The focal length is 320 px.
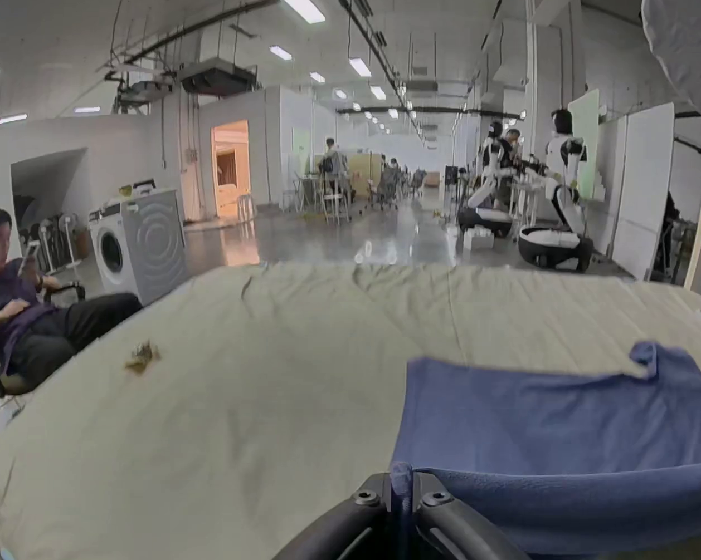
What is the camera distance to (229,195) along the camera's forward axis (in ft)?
23.293

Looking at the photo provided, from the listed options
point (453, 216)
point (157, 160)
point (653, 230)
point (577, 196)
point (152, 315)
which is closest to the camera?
point (152, 315)

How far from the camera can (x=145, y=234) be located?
211.3cm

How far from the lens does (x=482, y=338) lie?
22.13 inches

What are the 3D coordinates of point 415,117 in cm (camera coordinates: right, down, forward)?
(131.4, -373.6, 660.9)

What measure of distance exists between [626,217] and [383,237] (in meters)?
2.908

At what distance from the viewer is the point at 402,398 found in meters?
0.417

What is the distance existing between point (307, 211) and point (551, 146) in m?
4.702

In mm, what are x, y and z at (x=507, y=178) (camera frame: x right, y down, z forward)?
(1900, -1347, 3568)

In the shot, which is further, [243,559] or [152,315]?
[152,315]

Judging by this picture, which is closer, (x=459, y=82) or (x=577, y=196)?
(x=577, y=196)

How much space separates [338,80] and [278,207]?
335.7cm

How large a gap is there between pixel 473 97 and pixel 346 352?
780.0cm

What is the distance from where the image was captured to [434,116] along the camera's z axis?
21.290 ft

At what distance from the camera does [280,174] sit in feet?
22.172

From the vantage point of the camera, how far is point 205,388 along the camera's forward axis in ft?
1.543

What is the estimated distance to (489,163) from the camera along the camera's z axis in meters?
3.543

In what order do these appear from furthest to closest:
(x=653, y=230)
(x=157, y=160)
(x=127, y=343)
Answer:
(x=157, y=160)
(x=653, y=230)
(x=127, y=343)

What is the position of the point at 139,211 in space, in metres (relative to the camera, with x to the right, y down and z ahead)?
(-1.558, -0.564, 2.035)

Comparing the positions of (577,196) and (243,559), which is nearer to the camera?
(243,559)

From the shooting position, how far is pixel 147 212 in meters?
2.111

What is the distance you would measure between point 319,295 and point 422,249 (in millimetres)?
2797

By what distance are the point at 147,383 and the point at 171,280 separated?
2217 millimetres
